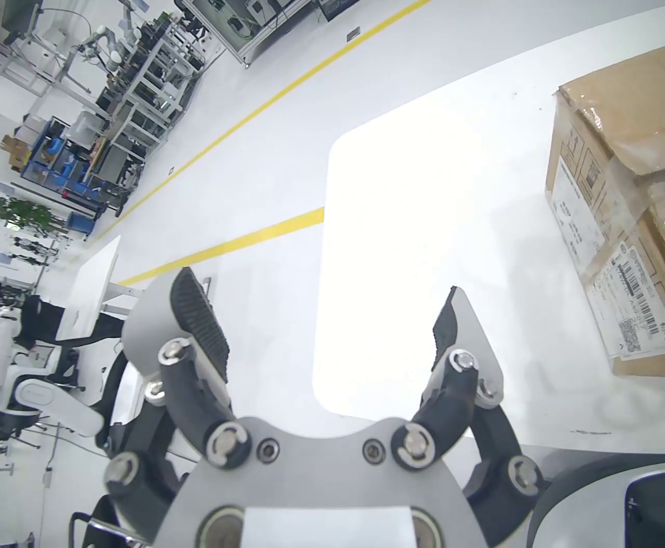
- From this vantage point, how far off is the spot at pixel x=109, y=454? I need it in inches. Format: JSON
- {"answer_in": 49.9}
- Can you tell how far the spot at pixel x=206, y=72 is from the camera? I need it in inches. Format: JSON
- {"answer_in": 154.1}
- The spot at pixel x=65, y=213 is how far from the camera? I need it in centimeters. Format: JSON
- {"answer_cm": 494.5}
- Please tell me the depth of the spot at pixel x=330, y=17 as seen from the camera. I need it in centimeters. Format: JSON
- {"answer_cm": 210.1}
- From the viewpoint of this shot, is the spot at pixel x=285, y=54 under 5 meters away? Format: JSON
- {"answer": true}
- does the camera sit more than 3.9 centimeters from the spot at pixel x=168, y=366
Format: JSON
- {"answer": true}
